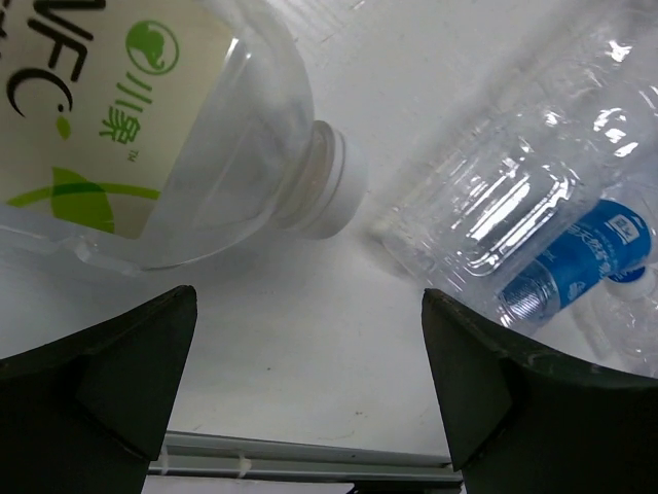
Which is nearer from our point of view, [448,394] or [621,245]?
[448,394]

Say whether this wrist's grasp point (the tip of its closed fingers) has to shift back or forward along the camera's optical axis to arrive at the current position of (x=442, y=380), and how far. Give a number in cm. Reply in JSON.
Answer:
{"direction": "back", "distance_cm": 2.7}

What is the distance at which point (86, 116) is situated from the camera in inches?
2.97

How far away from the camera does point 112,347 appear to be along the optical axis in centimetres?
9.1

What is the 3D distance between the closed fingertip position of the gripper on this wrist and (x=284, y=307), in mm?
86

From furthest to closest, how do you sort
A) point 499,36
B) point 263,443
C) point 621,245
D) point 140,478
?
point 263,443, point 621,245, point 499,36, point 140,478

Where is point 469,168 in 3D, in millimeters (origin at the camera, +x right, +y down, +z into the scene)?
(83, -46, 224)

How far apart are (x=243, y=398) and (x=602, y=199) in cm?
26.1

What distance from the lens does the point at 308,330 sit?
251 mm

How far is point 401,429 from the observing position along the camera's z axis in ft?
1.216

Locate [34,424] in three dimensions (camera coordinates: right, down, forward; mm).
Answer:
(-49, 29, 68)

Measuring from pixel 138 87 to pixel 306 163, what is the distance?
0.370ft

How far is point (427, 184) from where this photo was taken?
220 millimetres

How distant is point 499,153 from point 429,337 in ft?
0.448

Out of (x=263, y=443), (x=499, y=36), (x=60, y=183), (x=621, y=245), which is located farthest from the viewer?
(x=263, y=443)

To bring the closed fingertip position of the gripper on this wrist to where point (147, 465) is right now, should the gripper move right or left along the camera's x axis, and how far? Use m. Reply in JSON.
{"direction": "left", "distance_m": 0.043}

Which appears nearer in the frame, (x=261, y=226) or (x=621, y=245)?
(x=261, y=226)

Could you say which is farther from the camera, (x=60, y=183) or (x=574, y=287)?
(x=574, y=287)

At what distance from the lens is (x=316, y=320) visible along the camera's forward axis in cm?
24.8

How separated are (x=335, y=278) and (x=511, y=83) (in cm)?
13.7

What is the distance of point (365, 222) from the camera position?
21.9 cm

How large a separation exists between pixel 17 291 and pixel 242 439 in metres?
0.184

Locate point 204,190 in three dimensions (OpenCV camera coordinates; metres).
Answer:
(-0.028, -0.014, 0.097)

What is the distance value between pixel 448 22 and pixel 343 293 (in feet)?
0.490

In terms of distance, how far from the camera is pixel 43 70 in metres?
0.069

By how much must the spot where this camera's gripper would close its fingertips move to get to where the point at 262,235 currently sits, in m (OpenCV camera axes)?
(-0.024, -0.025, 0.051)

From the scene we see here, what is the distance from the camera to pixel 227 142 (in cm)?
9.2
